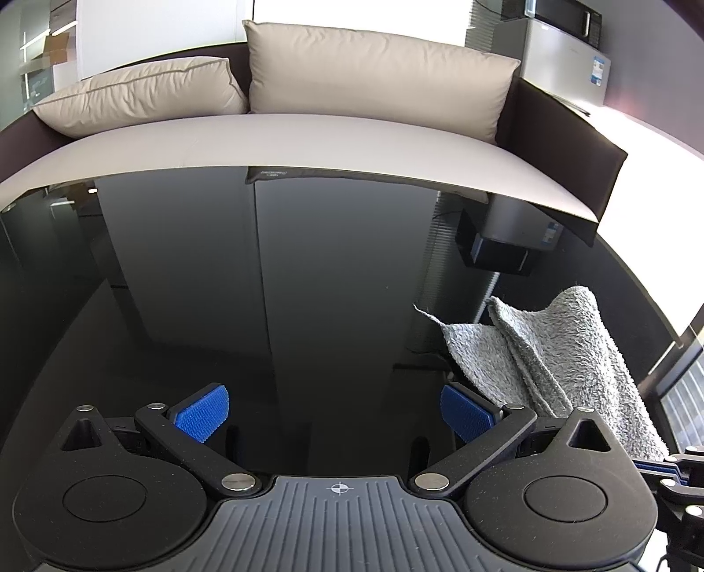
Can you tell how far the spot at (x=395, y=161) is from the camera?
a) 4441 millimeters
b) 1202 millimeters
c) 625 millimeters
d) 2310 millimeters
c
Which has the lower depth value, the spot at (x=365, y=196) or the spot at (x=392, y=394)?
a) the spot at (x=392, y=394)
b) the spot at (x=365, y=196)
a
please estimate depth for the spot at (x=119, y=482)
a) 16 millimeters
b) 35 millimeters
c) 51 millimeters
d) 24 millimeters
c
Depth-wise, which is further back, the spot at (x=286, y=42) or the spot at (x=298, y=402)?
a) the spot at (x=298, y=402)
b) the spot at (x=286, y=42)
b
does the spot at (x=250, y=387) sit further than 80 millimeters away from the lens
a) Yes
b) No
a
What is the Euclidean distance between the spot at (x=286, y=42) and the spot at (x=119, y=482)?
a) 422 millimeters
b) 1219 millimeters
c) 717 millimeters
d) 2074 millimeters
b
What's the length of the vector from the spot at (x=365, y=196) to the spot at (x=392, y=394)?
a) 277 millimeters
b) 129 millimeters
a
